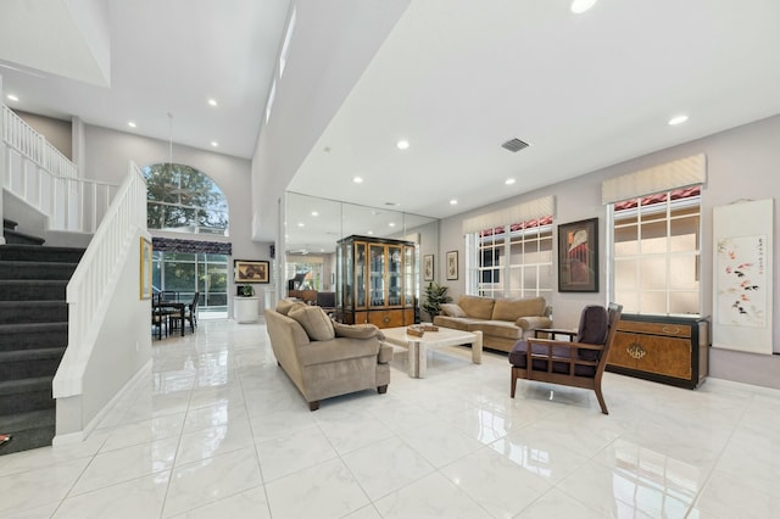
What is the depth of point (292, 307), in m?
3.545
